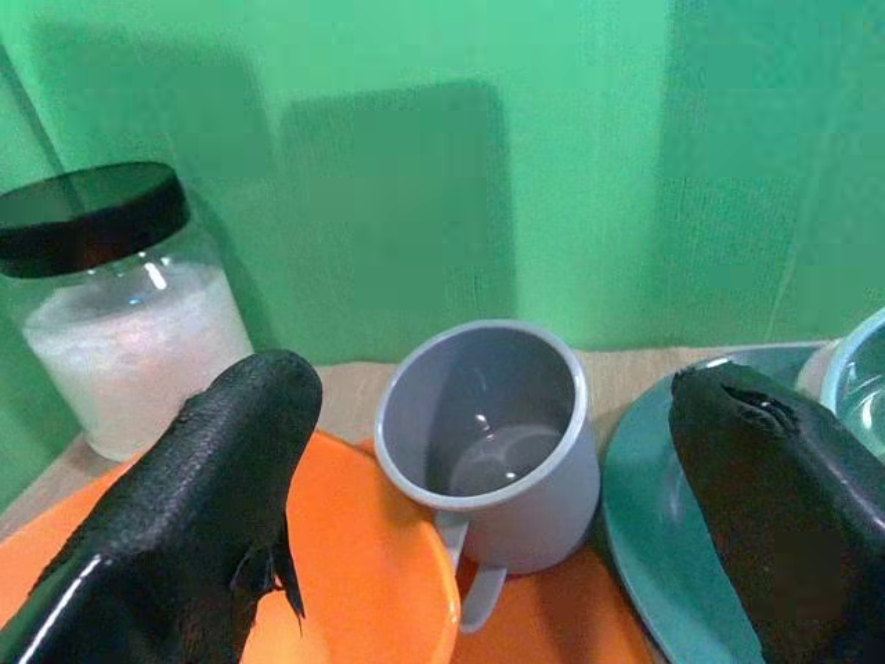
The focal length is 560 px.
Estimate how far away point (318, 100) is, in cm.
29.6
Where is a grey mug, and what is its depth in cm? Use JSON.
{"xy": [490, 443], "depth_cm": 25.6}
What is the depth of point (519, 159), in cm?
30.3
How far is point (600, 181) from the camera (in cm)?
30.5
